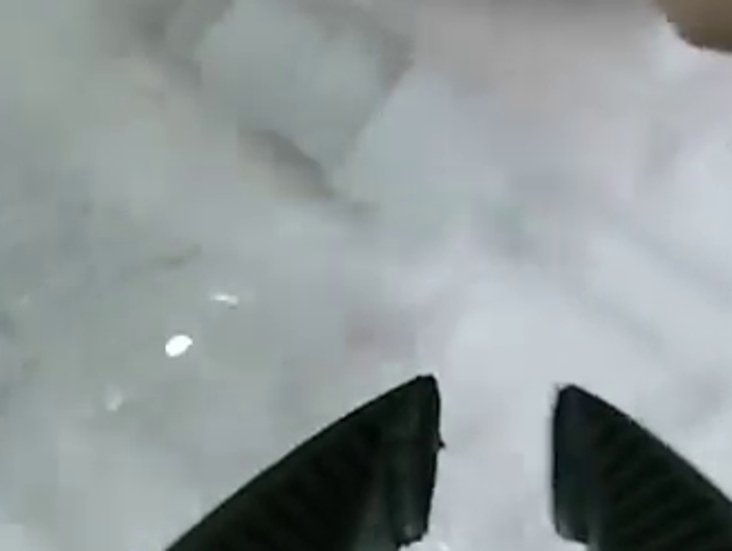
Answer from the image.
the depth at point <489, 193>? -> Depth: 5.6 inches.
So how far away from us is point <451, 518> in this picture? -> Roughly 6.1 inches from the viewpoint.
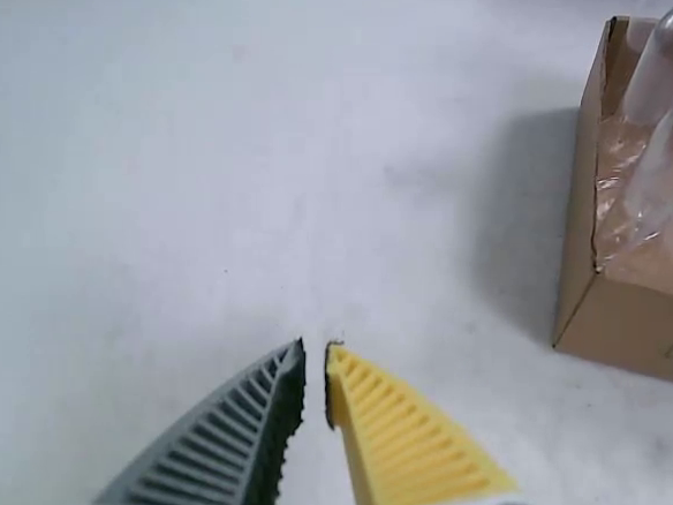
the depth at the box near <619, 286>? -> Depth: 5.7 inches.
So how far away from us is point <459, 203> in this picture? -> Roughly 9.1 inches from the viewpoint.
